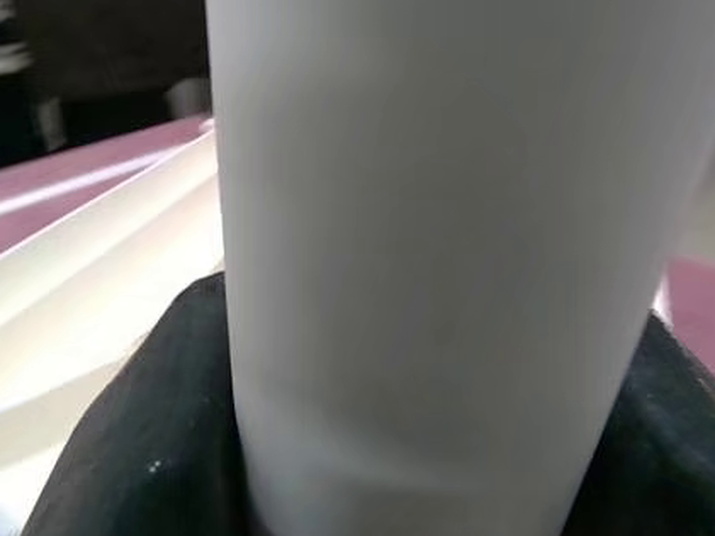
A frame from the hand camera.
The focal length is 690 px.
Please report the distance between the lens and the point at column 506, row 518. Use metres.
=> Approximately 0.06 m.
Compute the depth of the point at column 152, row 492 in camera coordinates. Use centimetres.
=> Approximately 5 cm.
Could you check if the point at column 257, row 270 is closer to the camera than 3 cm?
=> No.
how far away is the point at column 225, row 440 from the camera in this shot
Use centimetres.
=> Approximately 6 cm.
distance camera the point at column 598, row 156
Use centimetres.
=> Approximately 5 cm.
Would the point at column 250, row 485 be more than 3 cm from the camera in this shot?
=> Yes.
